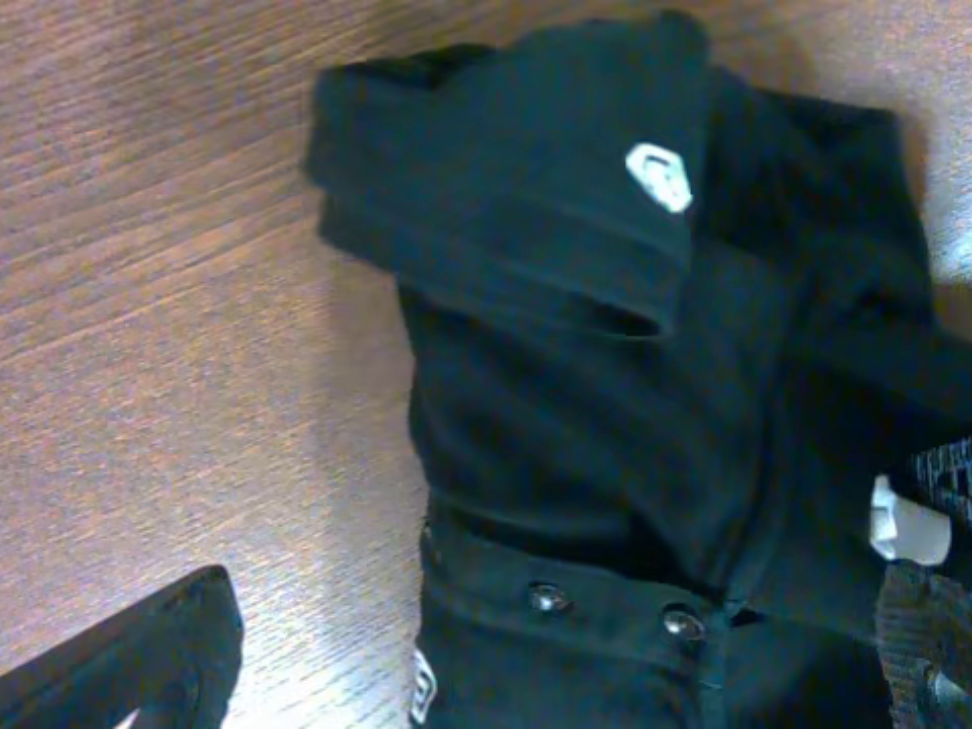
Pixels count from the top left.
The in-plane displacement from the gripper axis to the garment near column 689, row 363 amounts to 4.2 centimeters right and 2.2 centimeters down.
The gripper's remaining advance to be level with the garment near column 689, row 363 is 12.3 centimeters.
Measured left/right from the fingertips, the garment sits 4.2 centimeters right.
